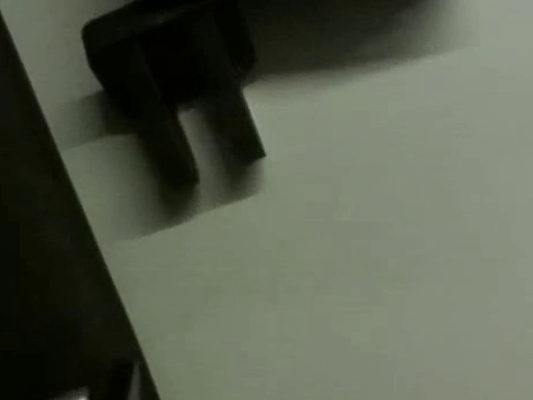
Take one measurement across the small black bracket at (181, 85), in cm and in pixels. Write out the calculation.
True size ≈ 3.8 cm
Edges: (122, 109), (254, 58)
Size in pixels = sqrt((254 - 122)^2 + (109 - 58)^2) = 142 px
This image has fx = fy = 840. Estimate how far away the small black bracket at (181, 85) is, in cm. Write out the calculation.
Depth = focal length * true size / size in pixels = 840 * 3.8 / 142 = 22.5 cm
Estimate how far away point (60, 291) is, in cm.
23.1
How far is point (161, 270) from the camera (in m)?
0.25
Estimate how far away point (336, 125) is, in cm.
23.9
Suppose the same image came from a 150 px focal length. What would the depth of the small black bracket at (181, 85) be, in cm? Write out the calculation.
Depth = focal length * true size / size in pixels = 150 * 3.8 / 142 = 4.0 cm
